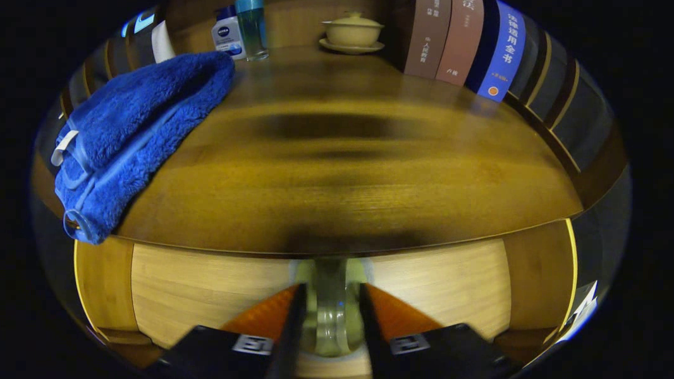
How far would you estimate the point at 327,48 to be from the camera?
0.756 ft

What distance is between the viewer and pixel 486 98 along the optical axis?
16.6 centimetres

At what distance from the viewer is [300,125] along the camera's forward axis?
4.53 inches

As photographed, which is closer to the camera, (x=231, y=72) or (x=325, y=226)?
(x=325, y=226)

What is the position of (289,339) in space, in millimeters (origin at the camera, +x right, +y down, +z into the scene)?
(-21, 74, 65)

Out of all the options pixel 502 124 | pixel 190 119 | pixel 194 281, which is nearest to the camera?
pixel 190 119

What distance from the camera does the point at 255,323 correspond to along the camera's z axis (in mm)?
74

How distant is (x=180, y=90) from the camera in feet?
0.309

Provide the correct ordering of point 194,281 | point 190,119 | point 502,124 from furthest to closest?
point 194,281
point 502,124
point 190,119

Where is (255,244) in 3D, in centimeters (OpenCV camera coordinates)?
(-3.2, 2.4, 7.3)

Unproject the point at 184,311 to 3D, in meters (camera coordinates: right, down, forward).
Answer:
(-0.161, 0.143, 0.134)

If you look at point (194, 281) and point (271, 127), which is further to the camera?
point (194, 281)

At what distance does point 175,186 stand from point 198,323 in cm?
17.1

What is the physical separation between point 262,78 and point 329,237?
0.186 meters

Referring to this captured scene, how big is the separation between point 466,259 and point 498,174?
0.130m

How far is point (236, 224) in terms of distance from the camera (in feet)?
0.256

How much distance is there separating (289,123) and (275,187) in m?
0.052

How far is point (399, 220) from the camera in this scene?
0.080 meters

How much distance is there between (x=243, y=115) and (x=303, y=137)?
56 millimetres

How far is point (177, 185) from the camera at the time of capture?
0.090 m

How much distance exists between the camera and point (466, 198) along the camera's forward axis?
8.7 centimetres

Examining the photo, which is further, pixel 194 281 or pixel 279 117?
pixel 194 281

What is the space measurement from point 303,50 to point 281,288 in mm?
339
